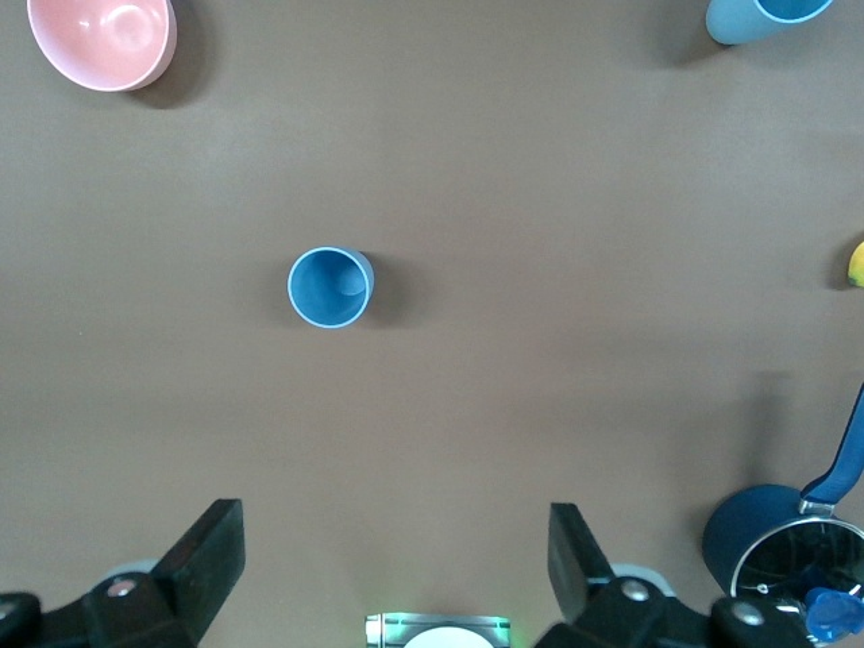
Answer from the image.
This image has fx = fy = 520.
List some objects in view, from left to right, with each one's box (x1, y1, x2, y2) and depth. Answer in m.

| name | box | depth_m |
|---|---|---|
| pink bowl | [27, 0, 177, 92] | 0.541 |
| blue cup | [288, 247, 374, 328] | 0.591 |

